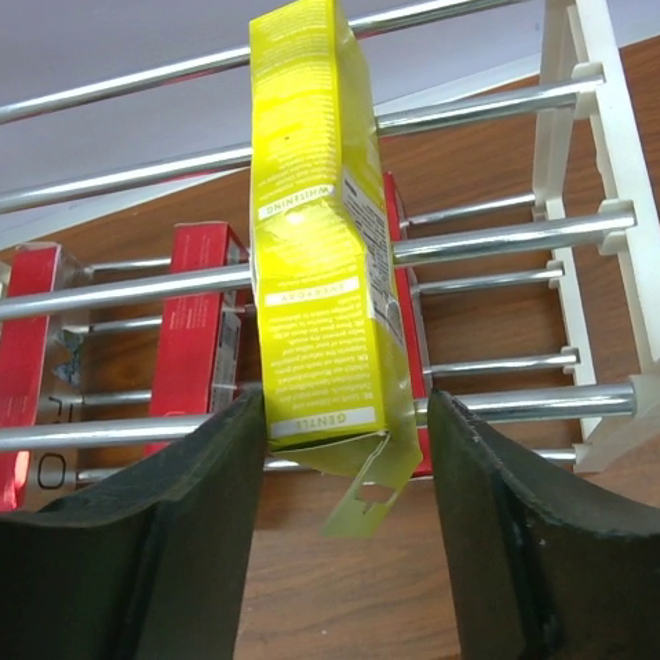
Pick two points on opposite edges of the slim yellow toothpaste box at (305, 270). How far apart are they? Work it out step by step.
Actual size: about 4.2 cm
Edge pixels: (254, 278), (392, 259)
Size in the image = sqrt((392 - 254)^2 + (278 - 259)^2) = 139 px
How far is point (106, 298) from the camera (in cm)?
21.7
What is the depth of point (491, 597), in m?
0.084
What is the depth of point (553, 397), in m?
0.164
